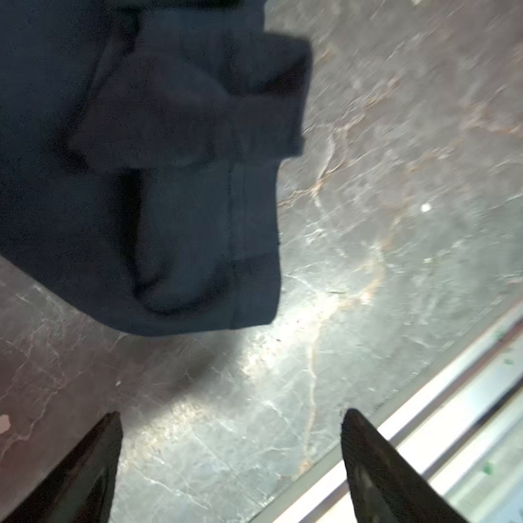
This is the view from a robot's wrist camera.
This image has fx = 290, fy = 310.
To aim at the dark cloth near (35, 107), must I shift up or down in what my camera sees? Go up.
I need to line up with the dark cloth near (35, 107). How far sideways? Measure in mm. Estimate: 88 mm left.
Estimate how much forward motion is left before the fingertips come level with the dark cloth near (35, 107). Measure in mm. About 89 mm.
